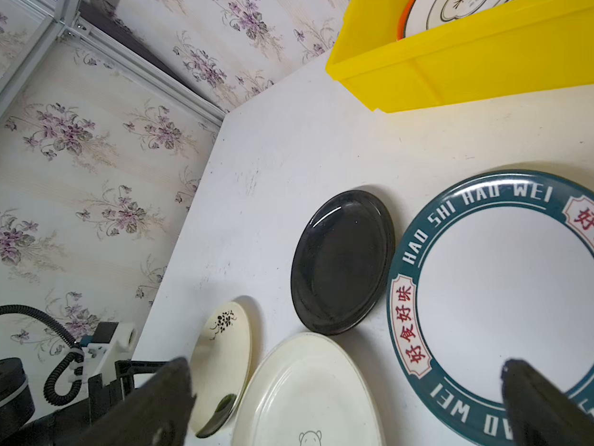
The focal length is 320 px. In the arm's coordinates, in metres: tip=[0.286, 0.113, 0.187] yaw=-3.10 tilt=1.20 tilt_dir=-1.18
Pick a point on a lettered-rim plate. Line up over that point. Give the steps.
Lettered-rim plate: at (515, 295)
Spot straight below the gripper: (525, 402)
Error right in the image ≈ 0.014 m (as if seen from straight overhead; perspective puts the point's pixel left of the landing spot)
Error up in the image ≈ 0.060 m
Image right, in the arm's axes = (cos(yaw), sin(yaw)) = (cos(-3.10), sin(-3.10)) = (-0.999, -0.042)
Image up, in the arm's axes = (-sin(yaw), cos(yaw)) = (0.042, -0.999)
Move = error right × image right + error up × image up = 0.014 × (-0.999, -0.042) + 0.060 × (0.042, -0.999) = (-0.011, -0.061) m
Target = tip + move = (0.286, 0.113) + (-0.011, -0.061) = (0.275, 0.052) m
Length of the move = √((-0.011)² + (-0.061)²) = 0.062 m
Lined up before the move (within 0.02 m)? 0.062 ≥ 0.02, so no
